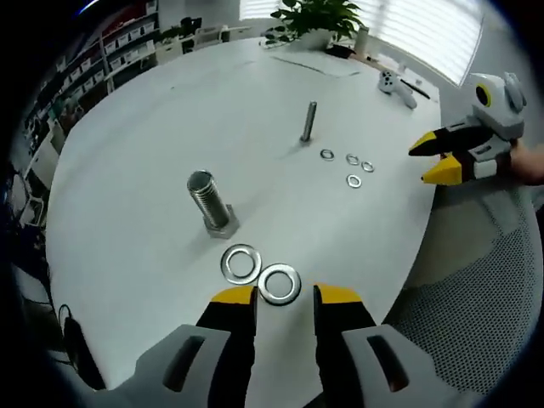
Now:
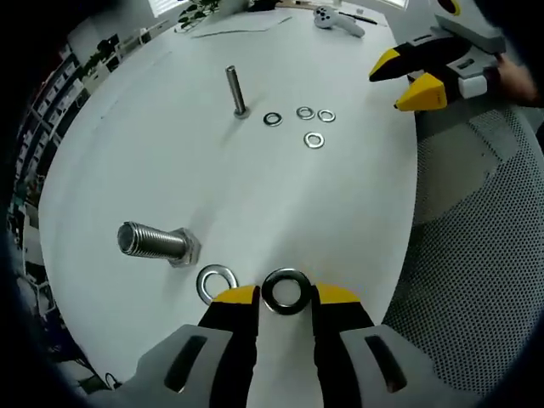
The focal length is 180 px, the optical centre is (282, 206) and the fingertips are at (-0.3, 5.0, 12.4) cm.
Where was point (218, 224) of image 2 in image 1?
[258, 217]
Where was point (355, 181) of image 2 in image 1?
[376, 222]
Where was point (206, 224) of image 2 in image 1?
[251, 212]
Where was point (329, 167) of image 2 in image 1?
[359, 205]
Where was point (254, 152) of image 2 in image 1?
[306, 174]
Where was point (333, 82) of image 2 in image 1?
[380, 141]
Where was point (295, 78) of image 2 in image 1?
[352, 129]
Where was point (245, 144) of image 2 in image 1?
[301, 165]
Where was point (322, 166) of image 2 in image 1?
[355, 203]
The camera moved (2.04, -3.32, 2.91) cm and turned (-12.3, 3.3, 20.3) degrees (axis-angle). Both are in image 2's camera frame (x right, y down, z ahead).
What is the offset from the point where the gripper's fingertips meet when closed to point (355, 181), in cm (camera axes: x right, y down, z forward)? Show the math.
In image 1: (376, 222)
Lens distortion: small
With the camera's turn undone = (376, 222) rotated by (12.3, -3.3, -20.3) degrees = (358, 152)
Shift in y = 152 - 181 = -29 px
Pixels from centre = 152 - 206 = -54 px
Depth = (focal length * move down - pixels from centre * move ahead) / shift = (180 * (-3.32) - (-54) * 2.91) / (-29) = (-597.6 - (-157.14)) / (-29) = -440.46 / (-29) = 15.2 cm
Right of the camera: about 6.6 cm
Down from the camera: about -2.3 cm
Offset = (right, down, depth) - fingertips = (6.6, -2.3, 15.2) - (-0.3, 5.0, 12.4) = (6.9, -7.3, 2.8) cm
Would the fingertips close on that exact spot? no
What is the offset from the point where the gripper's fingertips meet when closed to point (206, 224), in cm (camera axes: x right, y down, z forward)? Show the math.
In image 1: (251, 212)
Lens distortion: small
With the camera's turn undone = (251, 212) rotated by (12.3, -3.3, -20.3) degrees = (237, 186)
Shift in y = 186 - 224 = -38 px
Pixels from centre = 186 - 206 = -20 px
Depth = (focal length * move down - pixels from centre * move ahead) / shift = (180 * (-3.32) - (-20) * 2.91) / (-38) = (-597.6 - (-58.2)) / (-38) = -539.4 / (-38) = 14.2 cm
Right of the camera: about -6.4 cm
Down from the camera: about 1.5 cm
Offset = (right, down, depth) - fingertips = (-6.4, 1.5, 14.2) - (-0.3, 5.0, 12.4) = (-6.1, -3.5, 1.8) cm
Would the fingertips close on that exact spot? no
